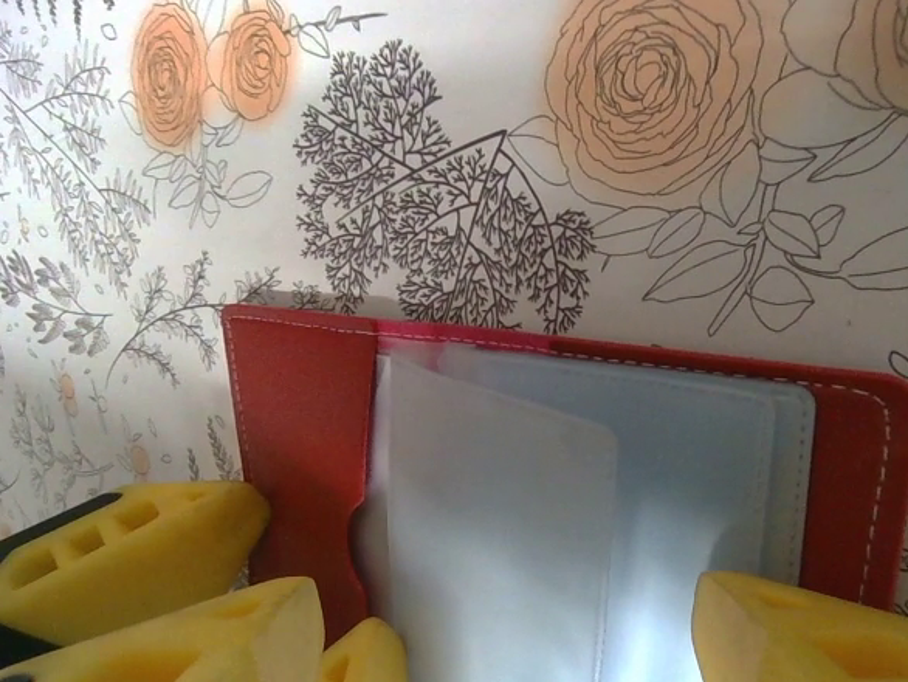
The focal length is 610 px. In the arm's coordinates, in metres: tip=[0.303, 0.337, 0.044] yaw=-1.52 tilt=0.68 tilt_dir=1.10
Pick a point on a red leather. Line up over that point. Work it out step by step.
Red leather: at (301, 365)
Going straight down, the gripper lands at: (580, 549)
Error right in the picture ≈ -0.080 m
Error up in the picture ≈ 0.031 m
Picture right, in the arm's axes = (cos(yaw), sin(yaw)) = (cos(-1.52), sin(-1.52)) = (0.051, -0.999)
Picture up, in the arm's axes = (-sin(yaw), cos(yaw)) = (0.999, 0.051)
Move = error right · picture right + error up · picture up = -0.080 · (0.051, -0.999) + 0.031 · (0.999, 0.051) = (0.027, 0.082) m
Goal = tip + move = (0.303, 0.337) + (0.027, 0.082) = (0.330, 0.419) m
Length of the move = √(0.027² + 0.082²) = 0.086 m
Lined up before the move (within 0.02 m)? 0.086 ≥ 0.02, so no
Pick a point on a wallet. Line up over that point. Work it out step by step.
Wallet: at (524, 496)
Going straight down, the gripper lands at: (580, 549)
Error right in the picture ≈ -0.012 m
Error up in the picture ≈ 0.009 m
Picture right, in the arm's axes = (cos(yaw), sin(yaw)) = (cos(-1.52), sin(-1.52)) = (0.051, -0.999)
Picture up, in the arm's axes = (-sin(yaw), cos(yaw)) = (0.999, 0.051)
Move = error right · picture right + error up · picture up = -0.012 · (0.051, -0.999) + 0.009 · (0.999, 0.051) = (0.008, 0.012) m
Goal = tip + move = (0.303, 0.337) + (0.008, 0.012) = (0.311, 0.349) m
Length of the move = √(0.008² + 0.012²) = 0.014 m
Lined up before the move (within 0.02 m)? 0.014 < 0.02, so yes
